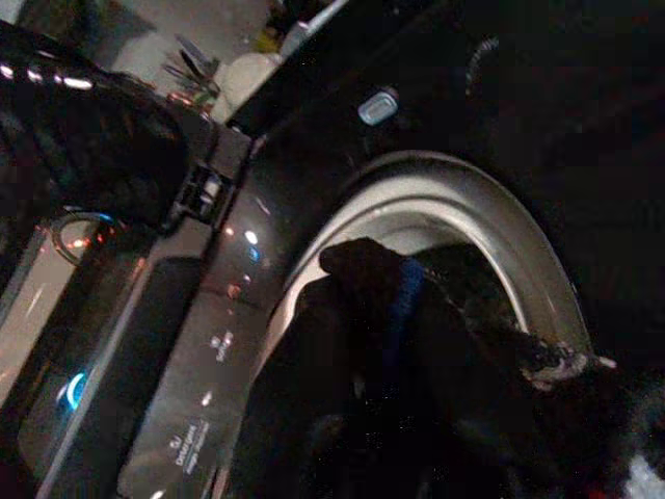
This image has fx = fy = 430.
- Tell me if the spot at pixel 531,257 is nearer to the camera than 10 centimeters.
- No
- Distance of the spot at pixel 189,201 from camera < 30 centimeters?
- No
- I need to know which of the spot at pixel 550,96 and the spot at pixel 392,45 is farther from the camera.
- The spot at pixel 392,45
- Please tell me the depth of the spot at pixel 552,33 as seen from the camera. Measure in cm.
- Around 23.2 centimeters
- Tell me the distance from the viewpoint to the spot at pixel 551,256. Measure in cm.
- Around 25.6 centimeters
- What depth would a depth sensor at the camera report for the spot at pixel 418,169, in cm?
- Around 36.9 centimeters
